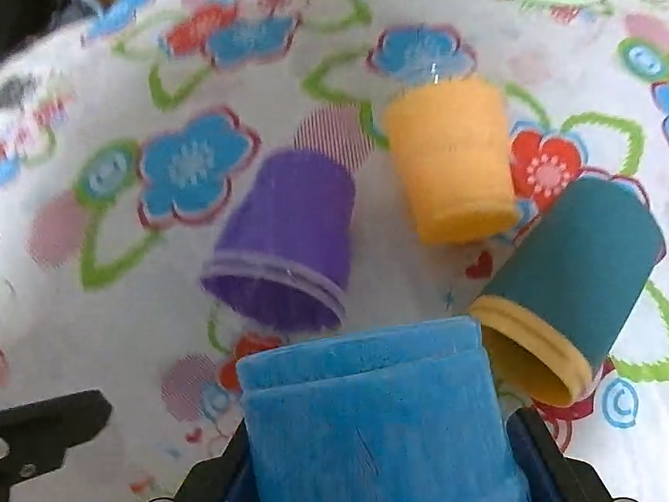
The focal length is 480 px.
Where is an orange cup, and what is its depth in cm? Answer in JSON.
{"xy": [444, 129], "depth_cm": 21.8}
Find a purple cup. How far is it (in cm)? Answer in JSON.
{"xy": [281, 258], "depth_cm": 18.5}
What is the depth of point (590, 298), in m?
0.196
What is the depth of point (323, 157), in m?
0.225
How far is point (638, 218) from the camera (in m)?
0.213
